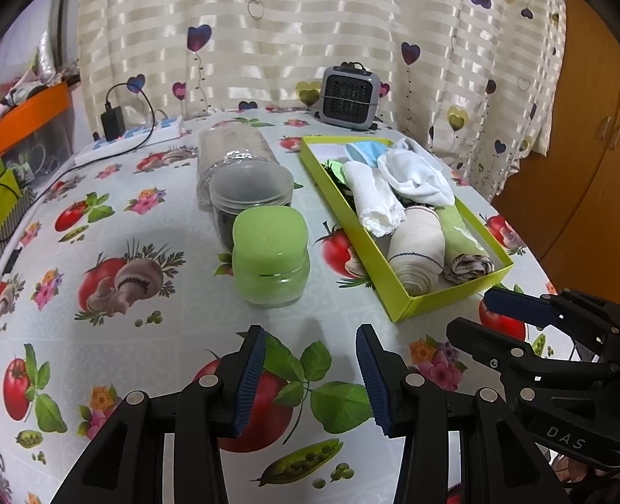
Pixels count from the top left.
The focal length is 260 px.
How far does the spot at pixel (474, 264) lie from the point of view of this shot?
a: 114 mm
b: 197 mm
b
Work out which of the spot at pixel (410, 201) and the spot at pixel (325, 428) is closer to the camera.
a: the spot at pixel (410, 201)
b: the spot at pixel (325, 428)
b
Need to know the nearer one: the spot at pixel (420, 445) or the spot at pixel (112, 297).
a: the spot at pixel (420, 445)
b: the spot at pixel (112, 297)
a
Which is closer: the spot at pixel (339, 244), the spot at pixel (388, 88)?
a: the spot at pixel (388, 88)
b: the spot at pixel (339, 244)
b
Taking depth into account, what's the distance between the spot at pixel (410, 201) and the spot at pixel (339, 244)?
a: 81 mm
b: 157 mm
a
